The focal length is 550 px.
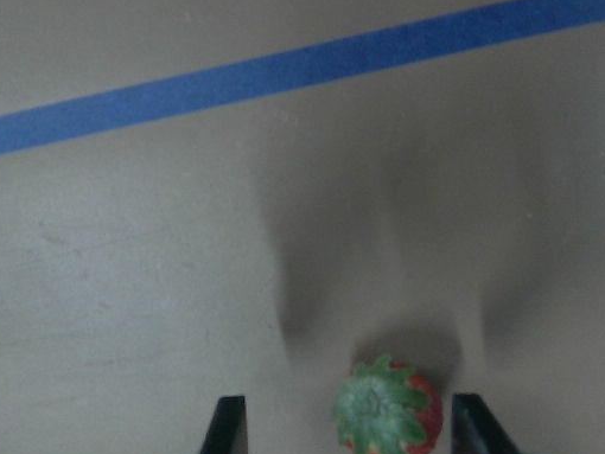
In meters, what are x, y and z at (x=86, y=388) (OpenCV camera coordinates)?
(-0.070, 0.052, 0.179)

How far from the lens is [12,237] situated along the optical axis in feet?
0.531

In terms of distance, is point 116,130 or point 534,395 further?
point 534,395

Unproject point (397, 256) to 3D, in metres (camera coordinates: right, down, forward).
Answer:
(0.028, 0.009, 0.163)

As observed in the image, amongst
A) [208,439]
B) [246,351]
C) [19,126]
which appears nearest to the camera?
[208,439]

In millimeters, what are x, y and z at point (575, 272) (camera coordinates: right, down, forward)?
(82, 14, 165)

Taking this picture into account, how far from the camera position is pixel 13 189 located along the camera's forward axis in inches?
6.18

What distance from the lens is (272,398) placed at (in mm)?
181

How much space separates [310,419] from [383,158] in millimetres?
91

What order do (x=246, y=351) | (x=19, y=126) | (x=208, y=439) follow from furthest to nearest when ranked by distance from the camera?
(x=246, y=351), (x=19, y=126), (x=208, y=439)

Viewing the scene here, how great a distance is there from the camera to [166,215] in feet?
0.523

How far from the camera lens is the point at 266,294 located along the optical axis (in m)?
0.168

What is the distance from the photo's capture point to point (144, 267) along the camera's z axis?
165mm

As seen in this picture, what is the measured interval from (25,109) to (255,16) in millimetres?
67

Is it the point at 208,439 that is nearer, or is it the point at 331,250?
the point at 208,439

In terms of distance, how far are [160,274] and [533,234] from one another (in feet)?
0.363

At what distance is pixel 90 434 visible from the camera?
186mm

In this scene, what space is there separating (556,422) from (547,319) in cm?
4.0

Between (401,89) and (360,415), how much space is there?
0.092 meters

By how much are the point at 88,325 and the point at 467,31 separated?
0.457 ft

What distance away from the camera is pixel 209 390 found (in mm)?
180

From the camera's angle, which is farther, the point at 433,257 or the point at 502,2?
the point at 433,257

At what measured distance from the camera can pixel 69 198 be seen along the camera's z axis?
15.8 centimetres
